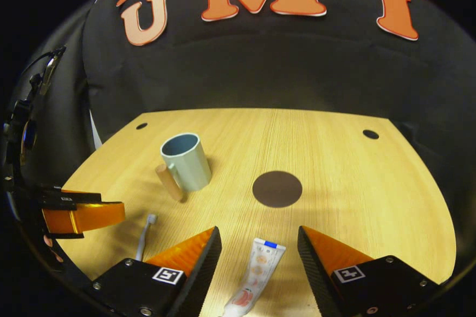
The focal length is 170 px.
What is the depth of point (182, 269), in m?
0.073
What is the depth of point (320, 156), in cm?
38.3
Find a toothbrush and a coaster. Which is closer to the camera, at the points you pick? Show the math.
Toothbrush: pixel (145, 235), depth ~ 23.4 cm
Coaster: pixel (277, 188), depth ~ 31.3 cm
Comparison: 23.4 < 31.3
Closer: toothbrush
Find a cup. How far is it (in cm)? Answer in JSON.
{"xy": [186, 161], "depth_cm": 26.6}
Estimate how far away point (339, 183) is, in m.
0.311
